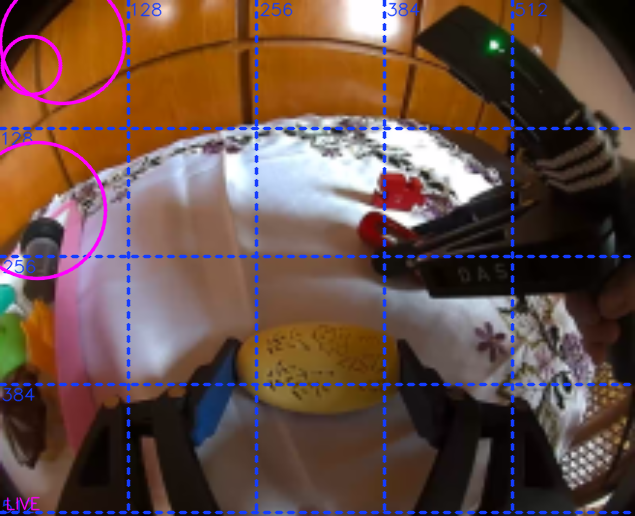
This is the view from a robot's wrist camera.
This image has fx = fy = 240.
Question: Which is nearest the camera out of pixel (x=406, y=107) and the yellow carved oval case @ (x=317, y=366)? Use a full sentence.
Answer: Looking at pixel (x=406, y=107) and the yellow carved oval case @ (x=317, y=366), the camera sits closer to the yellow carved oval case @ (x=317, y=366).

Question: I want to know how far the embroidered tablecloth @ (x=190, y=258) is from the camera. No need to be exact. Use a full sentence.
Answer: The camera sees the embroidered tablecloth @ (x=190, y=258) at a depth of 15 cm.

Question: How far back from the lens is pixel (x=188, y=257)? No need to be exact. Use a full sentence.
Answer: Relative to the camera, pixel (x=188, y=257) sits at a depth of 15 cm.

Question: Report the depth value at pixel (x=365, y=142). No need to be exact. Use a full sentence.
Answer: The z-distance from the camera to pixel (x=365, y=142) is 30 cm.

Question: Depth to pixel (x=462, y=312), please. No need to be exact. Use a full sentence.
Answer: Pixel (x=462, y=312) appears at a camera distance of 14 cm.

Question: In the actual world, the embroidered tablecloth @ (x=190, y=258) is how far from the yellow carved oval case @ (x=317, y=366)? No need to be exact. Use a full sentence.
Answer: The vector from the embroidered tablecloth @ (x=190, y=258) to the yellow carved oval case @ (x=317, y=366) has a length of 12 cm.

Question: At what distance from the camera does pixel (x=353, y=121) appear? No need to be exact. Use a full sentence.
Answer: The z-distance from the camera to pixel (x=353, y=121) is 37 cm.

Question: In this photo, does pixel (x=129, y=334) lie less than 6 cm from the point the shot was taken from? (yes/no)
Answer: no

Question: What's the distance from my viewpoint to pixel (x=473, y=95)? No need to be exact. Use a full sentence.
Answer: The estimated depth of pixel (x=473, y=95) from the camera is 48 cm.

